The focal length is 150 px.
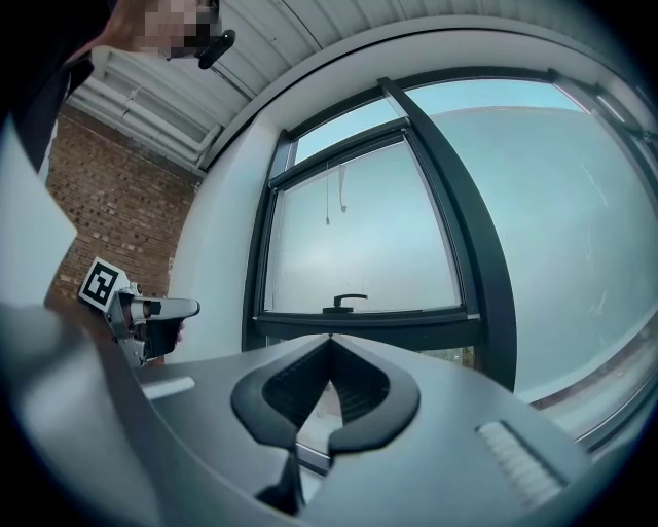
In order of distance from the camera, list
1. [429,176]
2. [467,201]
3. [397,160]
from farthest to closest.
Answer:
[397,160] > [429,176] > [467,201]

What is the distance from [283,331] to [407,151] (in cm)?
91.2

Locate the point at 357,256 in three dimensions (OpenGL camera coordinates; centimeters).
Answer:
(8.9, 0.9, -56.0)

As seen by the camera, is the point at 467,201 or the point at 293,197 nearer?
the point at 467,201

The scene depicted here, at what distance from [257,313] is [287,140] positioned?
1.334m

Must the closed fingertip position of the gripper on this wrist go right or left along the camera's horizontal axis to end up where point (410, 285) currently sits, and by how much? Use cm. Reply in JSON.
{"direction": "right", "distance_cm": 24.7}

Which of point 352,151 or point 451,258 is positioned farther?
point 352,151

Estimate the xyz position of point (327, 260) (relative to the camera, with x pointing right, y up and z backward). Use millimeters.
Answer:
(-21, -7, -621)

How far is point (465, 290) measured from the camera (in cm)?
30.5

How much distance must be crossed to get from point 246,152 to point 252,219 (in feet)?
1.460

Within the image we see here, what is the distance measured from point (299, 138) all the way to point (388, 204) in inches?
44.82

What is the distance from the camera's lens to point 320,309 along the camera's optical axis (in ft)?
1.905

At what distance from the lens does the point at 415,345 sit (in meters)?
0.334

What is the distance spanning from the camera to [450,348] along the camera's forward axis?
0.291m

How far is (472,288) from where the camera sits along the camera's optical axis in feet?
0.964

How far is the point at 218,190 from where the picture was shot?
64.7 centimetres

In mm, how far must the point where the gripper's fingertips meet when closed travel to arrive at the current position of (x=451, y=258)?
425

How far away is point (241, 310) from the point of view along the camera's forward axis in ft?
2.117

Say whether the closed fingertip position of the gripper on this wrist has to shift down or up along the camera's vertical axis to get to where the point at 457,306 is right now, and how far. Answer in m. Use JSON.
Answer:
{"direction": "down", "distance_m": 0.066}

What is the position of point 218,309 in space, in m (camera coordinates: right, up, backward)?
(-0.485, -0.213, -0.555)

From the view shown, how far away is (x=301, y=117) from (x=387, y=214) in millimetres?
1191

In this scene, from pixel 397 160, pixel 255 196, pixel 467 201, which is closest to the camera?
pixel 467 201

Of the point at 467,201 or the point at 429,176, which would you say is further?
the point at 429,176

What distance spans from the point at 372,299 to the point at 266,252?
55.3cm

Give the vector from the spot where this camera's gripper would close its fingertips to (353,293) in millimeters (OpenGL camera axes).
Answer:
(78, -68, -425)

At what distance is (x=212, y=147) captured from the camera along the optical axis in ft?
3.866

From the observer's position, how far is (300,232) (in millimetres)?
741
